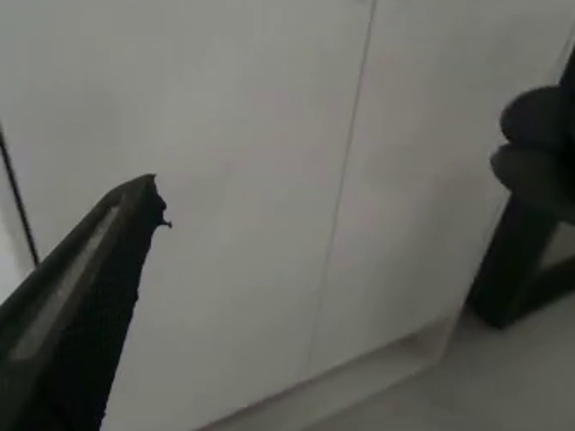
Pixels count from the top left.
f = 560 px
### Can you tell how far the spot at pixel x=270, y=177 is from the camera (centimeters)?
41.2 centimeters

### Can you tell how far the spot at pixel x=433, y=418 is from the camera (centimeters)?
82.0 centimeters

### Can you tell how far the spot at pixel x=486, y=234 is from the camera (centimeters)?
65.3 centimeters

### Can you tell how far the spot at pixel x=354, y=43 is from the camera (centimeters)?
39.3 centimeters

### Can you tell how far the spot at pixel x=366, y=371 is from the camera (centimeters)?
83.7 centimeters

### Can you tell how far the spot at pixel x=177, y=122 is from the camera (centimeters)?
34.7 centimeters

